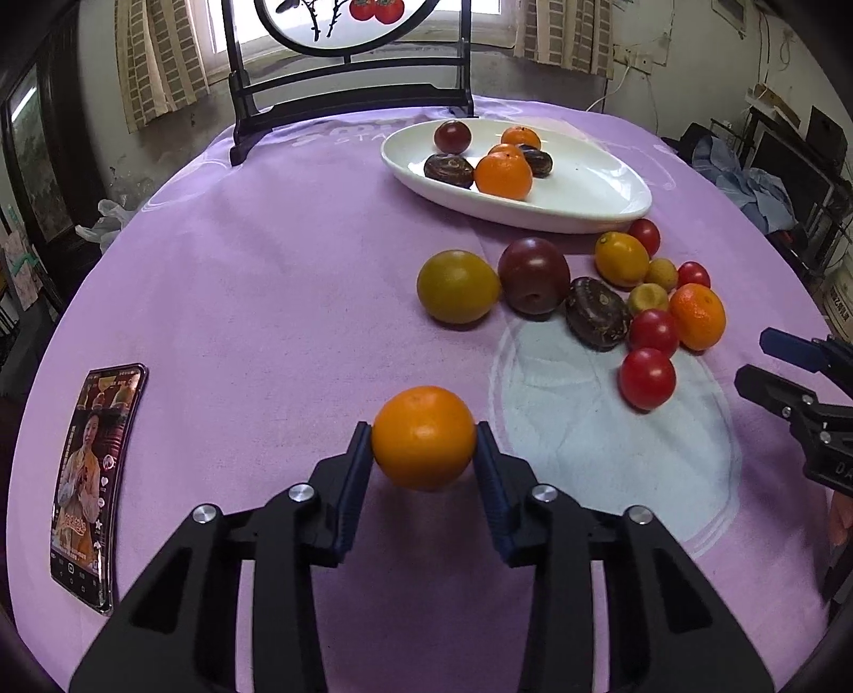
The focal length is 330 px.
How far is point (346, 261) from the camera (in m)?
0.20
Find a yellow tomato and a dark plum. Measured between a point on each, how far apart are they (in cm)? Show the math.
Yellow tomato: at (458, 286), depth: about 15.3 cm
Dark plum: at (533, 274), depth: about 15.6 cm
Difference across the image: about 4.0 cm
Depth difference = 15.6 - 15.3 = 0.3 cm
Distance = sqrt(difference across the image^2 + depth difference^2) = sqrt(4.0^2 + 0.3^2) = 4.0 cm
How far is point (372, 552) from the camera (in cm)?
10.8
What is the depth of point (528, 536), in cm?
6.5
